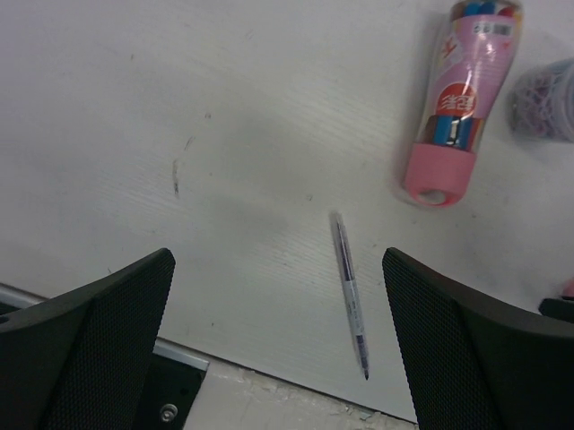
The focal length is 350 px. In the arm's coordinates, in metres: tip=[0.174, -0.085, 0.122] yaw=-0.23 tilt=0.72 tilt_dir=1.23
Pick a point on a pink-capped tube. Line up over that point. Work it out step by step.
Pink-capped tube: at (477, 45)
Spot straight below the gripper: (264, 230)
Gap right in the picture ≈ 0.129 m
Gap up in the picture ≈ 0.123 m
Picture right, in the arm's axes = (cos(yaw), sin(yaw)) = (cos(-0.23), sin(-0.23)) = (0.974, -0.228)
Picture up, in the arm's axes = (-sin(yaw), cos(yaw)) = (0.228, 0.974)
Move = gap right · picture right + gap up · picture up = 0.129 · (0.974, -0.228) + 0.123 · (0.228, 0.974) = (0.154, 0.090) m
Target = tip + move = (0.174, -0.085) + (0.154, 0.090) = (0.328, 0.005) m
Length of the move = √(0.154² + 0.090²) = 0.178 m
Lined up before the move (within 0.02 m)? 0.178 ≥ 0.02, so no
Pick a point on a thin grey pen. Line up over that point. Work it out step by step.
Thin grey pen: at (339, 233)
Spot straight below the gripper: (264, 230)
Gap right in the picture ≈ 0.058 m
Gap up in the picture ≈ -0.003 m
Picture right, in the arm's axes = (cos(yaw), sin(yaw)) = (cos(-0.23), sin(-0.23)) = (0.974, -0.228)
Picture up, in the arm's axes = (-sin(yaw), cos(yaw)) = (0.228, 0.974)
Move = gap right · picture right + gap up · picture up = 0.058 · (0.974, -0.228) + (-0.003) · (0.228, 0.974) = (0.056, -0.016) m
Target = tip + move = (0.174, -0.085) + (0.056, -0.016) = (0.230, -0.101) m
Length of the move = √(0.056² + (-0.016)²) = 0.058 m
Lined up before the move (within 0.02 m)? 0.058 ≥ 0.02, so no
